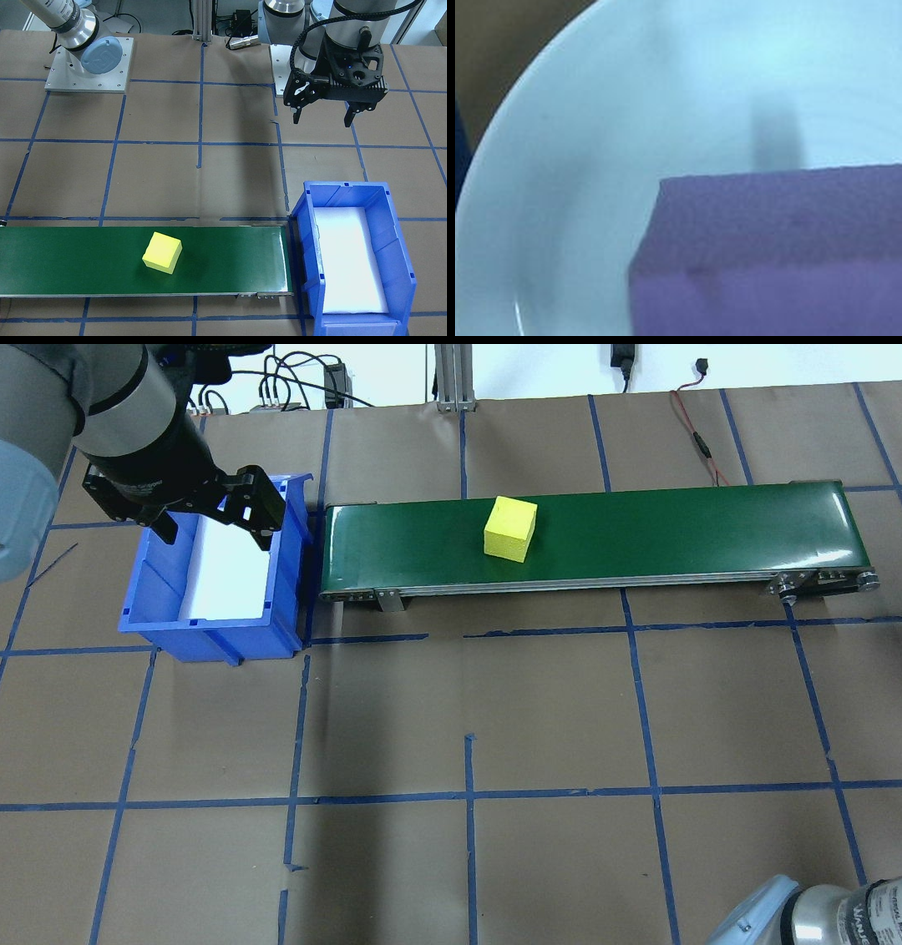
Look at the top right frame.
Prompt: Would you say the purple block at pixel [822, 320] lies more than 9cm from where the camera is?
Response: Yes

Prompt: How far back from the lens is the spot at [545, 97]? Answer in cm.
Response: 20.8cm, roughly.

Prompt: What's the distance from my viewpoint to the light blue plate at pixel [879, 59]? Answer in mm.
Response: Depth: 208mm.

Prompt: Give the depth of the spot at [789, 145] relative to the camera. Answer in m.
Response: The spot at [789, 145] sits about 0.214m away.

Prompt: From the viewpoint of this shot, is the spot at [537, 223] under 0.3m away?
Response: Yes

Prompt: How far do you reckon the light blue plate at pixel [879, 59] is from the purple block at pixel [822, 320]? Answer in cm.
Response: About 11.0cm.

